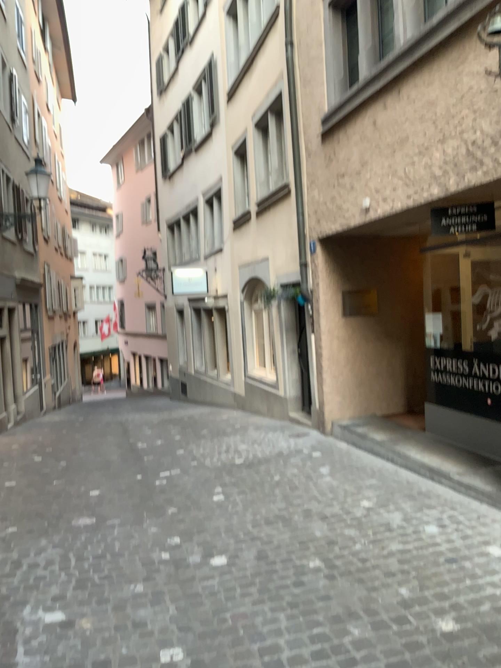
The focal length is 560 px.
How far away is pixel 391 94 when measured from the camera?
493 centimetres

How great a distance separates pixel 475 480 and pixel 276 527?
180 centimetres

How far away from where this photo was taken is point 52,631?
2.85 meters

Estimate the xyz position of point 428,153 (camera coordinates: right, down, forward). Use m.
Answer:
(1.44, -1.45, 4.59)

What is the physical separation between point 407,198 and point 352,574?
3.14 m

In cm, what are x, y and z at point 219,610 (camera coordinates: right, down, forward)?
(-17, 150, 302)

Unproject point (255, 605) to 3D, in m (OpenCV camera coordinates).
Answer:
(0.02, 1.48, 3.04)

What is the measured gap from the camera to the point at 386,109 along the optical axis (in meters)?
5.00

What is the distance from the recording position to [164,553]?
12.5 feet

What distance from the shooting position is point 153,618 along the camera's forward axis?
2.96 meters

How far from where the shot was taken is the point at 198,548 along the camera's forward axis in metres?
3.87

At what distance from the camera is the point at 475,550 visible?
348 centimetres

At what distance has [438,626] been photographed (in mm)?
2693

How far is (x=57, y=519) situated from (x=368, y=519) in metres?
2.47

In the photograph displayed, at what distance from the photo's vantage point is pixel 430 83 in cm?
450
